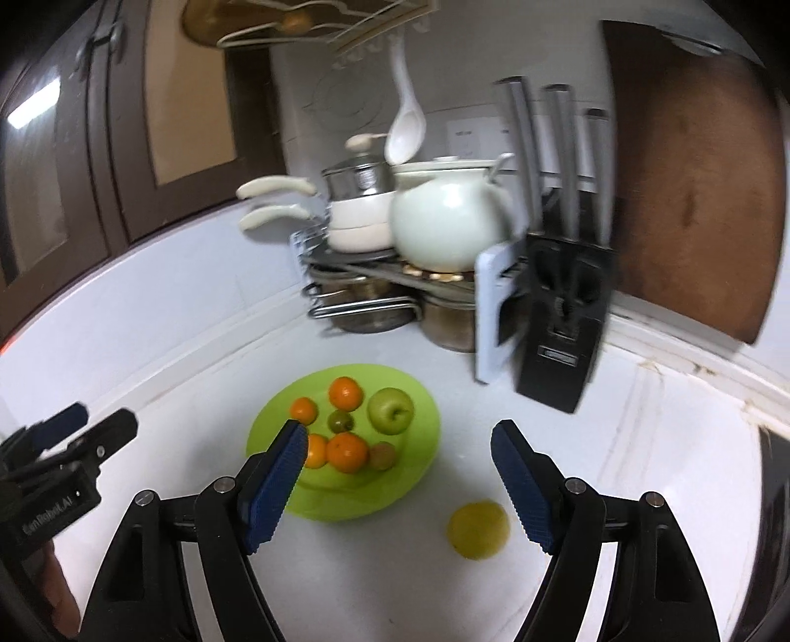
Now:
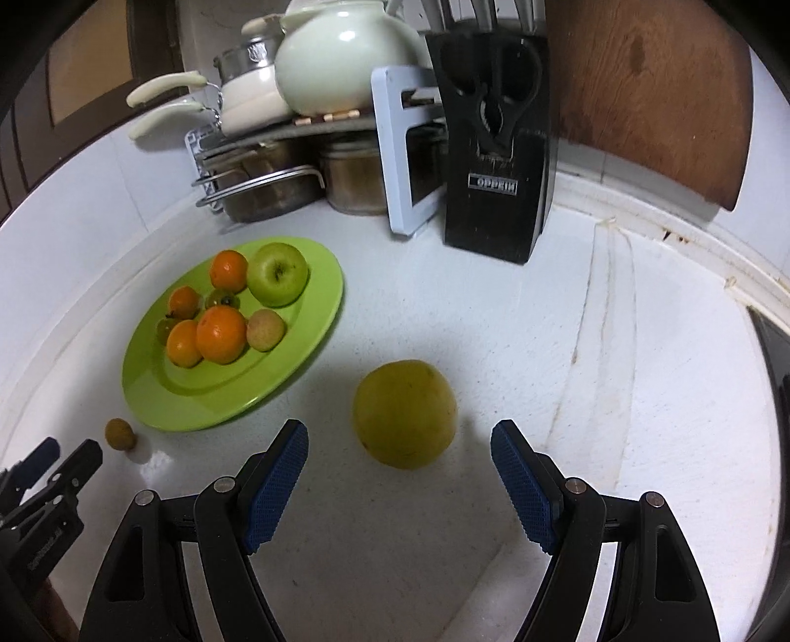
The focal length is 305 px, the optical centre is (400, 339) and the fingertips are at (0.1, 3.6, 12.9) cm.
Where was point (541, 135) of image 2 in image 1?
[598, 320]
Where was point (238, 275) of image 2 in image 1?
[356, 401]
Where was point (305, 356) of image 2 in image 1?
[415, 483]
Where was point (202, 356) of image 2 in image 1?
[326, 462]
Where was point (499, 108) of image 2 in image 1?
[571, 305]
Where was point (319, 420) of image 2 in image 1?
[418, 523]
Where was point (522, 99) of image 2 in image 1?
[589, 302]
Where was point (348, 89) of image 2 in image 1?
[454, 257]
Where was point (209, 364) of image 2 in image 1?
[330, 469]
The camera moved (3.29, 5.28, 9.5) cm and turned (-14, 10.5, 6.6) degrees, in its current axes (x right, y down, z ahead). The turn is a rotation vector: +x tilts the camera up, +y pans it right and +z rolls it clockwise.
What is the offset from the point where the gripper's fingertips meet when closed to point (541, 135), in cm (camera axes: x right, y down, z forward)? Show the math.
In image 1: (598, 320)
Lens distortion: too large to triangulate
Estimated depth ≈ 17.0 cm
Right of the camera ≈ 10.5 cm
Down from the camera ≈ -15.2 cm
From the fingertips = (right, down, depth) - fingertips = (10.5, -15.2, 17.0) - (0.1, 3.6, 12.9) = (10.4, -18.8, 4.1) cm
Would the fingertips close on that exact spot? no
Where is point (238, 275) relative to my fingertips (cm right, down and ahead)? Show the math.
In image 1: (356, 401)
Lens distortion: too large to triangulate
Estimated depth ≈ 24.0 cm
Right of the camera ≈ -14.4 cm
Down from the camera ≈ -5.7 cm
From the fingertips = (right, down, depth) - fingertips = (-14.4, -5.7, 24.0) - (0.1, 3.6, 12.9) = (-14.5, -9.3, 11.1) cm
Would the fingertips close on that exact spot? no
